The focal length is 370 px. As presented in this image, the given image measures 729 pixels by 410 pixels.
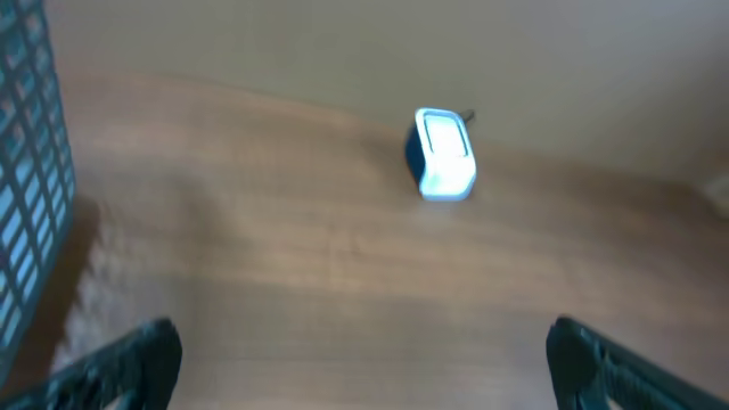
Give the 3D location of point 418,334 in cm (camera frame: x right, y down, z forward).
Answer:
(6.1, 14.5, 42.0)

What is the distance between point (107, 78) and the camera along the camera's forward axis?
57.3cm

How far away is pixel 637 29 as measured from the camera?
0.616 meters

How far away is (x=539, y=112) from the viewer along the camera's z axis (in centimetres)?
73.0

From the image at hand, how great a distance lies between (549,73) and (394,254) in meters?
0.460

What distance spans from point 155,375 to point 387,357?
33.8 cm

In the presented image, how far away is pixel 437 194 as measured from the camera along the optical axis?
589 millimetres

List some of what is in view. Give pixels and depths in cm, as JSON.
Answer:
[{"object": "scanner", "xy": [443, 154], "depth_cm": 56.7}]

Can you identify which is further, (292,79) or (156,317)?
(292,79)

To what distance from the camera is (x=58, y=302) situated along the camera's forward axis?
33.7cm

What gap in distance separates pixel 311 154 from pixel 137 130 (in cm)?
24.7

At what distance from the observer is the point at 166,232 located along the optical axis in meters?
0.418

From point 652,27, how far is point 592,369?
770 mm

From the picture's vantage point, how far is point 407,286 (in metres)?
0.461

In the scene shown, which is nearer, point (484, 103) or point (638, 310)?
point (638, 310)

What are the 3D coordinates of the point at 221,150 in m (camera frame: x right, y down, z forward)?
(-0.208, -0.080, 0.534)

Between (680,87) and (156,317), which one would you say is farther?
(680,87)

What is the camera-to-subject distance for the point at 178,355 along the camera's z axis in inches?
3.80
